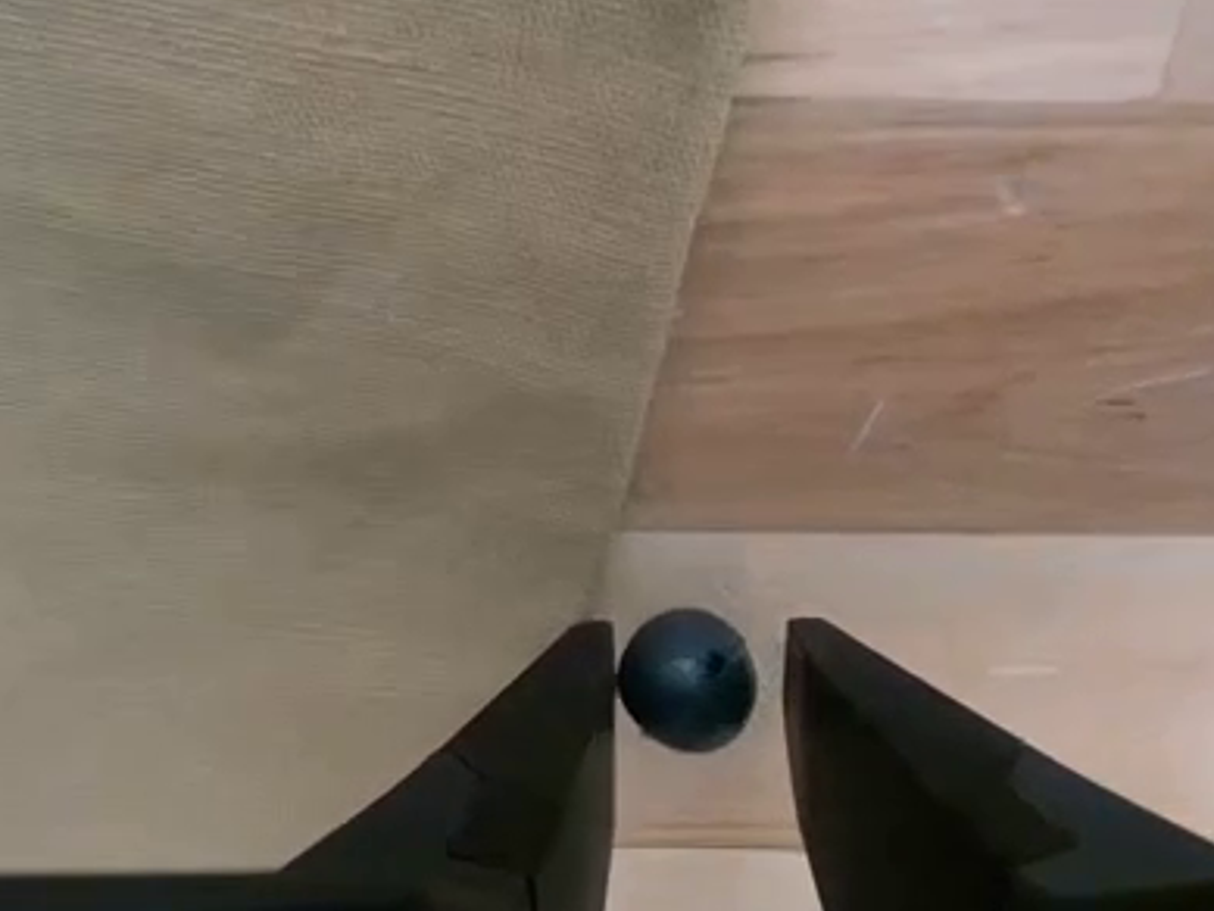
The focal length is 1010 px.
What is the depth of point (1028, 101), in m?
0.087
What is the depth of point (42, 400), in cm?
9.7
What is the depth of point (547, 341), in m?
0.096
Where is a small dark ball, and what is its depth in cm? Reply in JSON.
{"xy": [688, 678], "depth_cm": 10.3}
